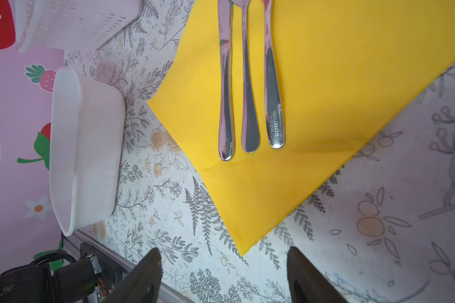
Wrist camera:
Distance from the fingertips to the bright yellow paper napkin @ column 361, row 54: 13.6 centimetres.
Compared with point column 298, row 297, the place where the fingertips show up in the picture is higher.
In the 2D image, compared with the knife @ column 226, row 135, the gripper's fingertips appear lower.
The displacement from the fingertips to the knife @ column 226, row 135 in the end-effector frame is 0.4 centimetres right, 2.9 centimetres up and 9.5 centimetres forward.
